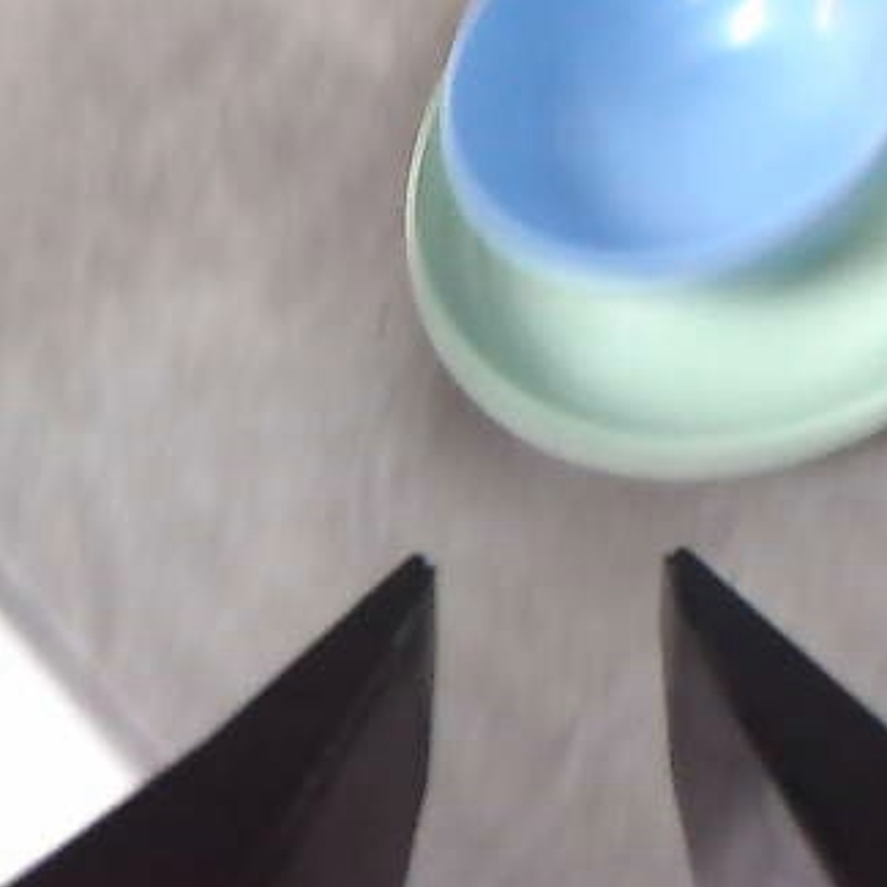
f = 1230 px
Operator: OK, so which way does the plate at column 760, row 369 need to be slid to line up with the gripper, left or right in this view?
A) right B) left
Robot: B
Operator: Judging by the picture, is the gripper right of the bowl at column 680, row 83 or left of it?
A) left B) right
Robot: A
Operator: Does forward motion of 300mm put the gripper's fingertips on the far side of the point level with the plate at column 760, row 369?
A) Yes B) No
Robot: A
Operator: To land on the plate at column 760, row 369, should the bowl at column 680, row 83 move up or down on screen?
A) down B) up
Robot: A
